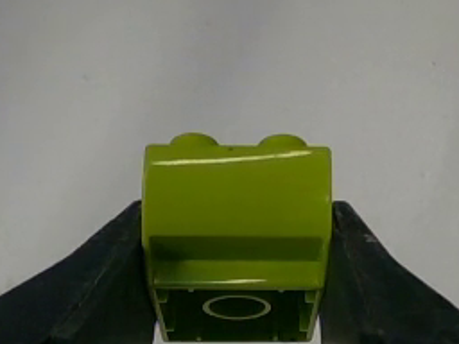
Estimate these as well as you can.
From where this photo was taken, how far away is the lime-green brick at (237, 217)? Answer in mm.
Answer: approx. 113 mm
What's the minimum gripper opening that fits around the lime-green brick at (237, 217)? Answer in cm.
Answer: approx. 3.0 cm
